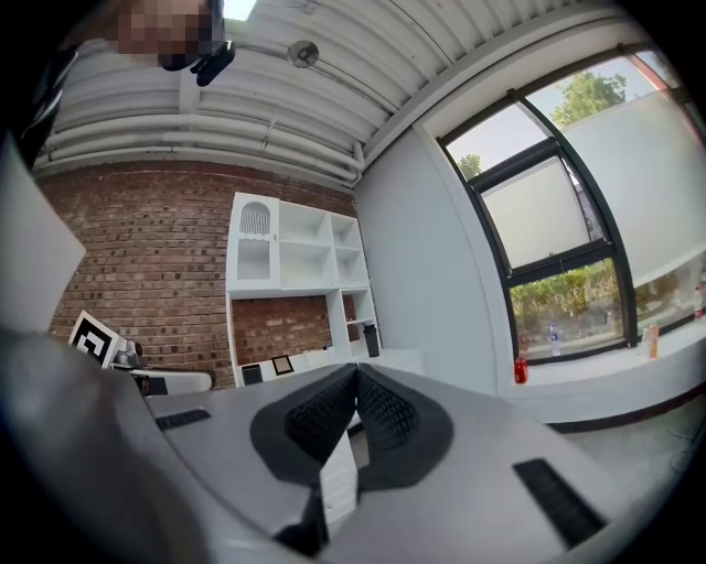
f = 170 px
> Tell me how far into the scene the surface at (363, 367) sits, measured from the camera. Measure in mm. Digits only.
98
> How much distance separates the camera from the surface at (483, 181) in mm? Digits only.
1036
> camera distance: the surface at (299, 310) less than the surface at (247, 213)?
no
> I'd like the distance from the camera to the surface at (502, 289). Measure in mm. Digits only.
959
